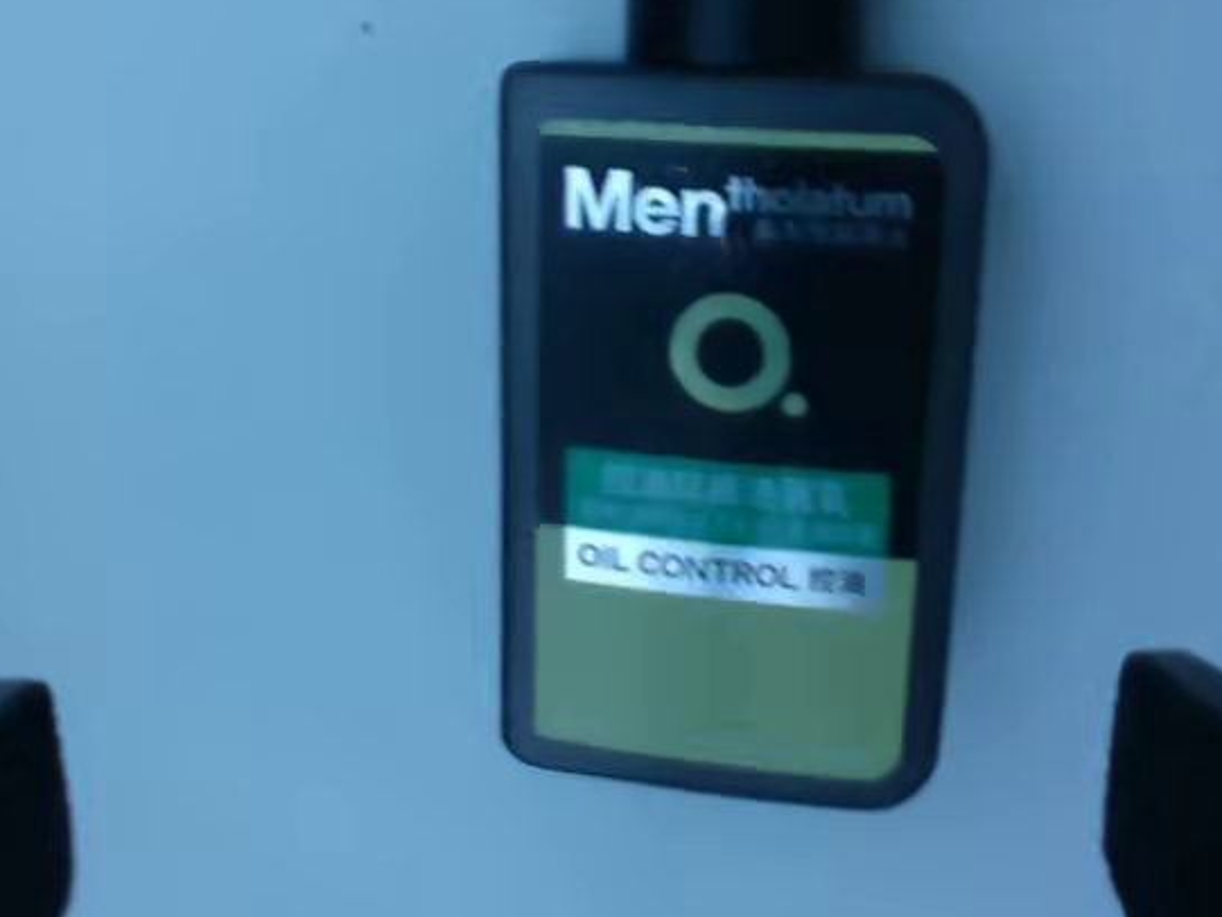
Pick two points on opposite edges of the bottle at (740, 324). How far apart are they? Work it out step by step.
Actual span ≈ 5.9 cm
Edges: (504, 324), (974, 324)
Span in the image = 974 − 504 = 470 px
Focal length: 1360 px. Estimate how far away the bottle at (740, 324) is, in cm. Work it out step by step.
Distance from the camera = focal length × actual span / span in the image = 1360 × 5.9 / 470 = 17.1 cm
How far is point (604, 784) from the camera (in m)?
0.242
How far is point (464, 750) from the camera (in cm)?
24.5
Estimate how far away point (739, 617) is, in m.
0.184
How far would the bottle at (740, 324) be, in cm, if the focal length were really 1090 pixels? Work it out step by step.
Distance from the camera = focal length × actual span / span in the image = 1090 × 5.9 / 470 = 13.7 cm
